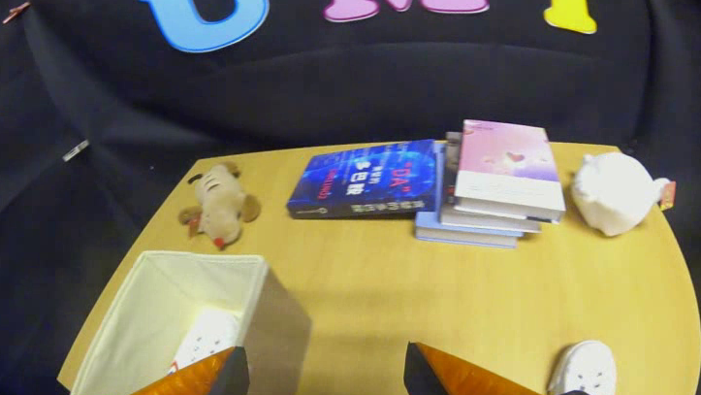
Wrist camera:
Prompt: how far away is the table at pixel (x=377, y=301) from the camera in this shot
(in millimeters) No need to be exact. Leave out the unit.
Response: 419

Prompt: Say which is more distant from the camera: the box at pixel (x=154, y=291) or the books at pixel (x=426, y=184).
Response: books

Prompt: What's the z-distance of pixel (x=156, y=182) from the camera? (in millimeters) No need to be exact. Leave out the unit.
Response: 1036

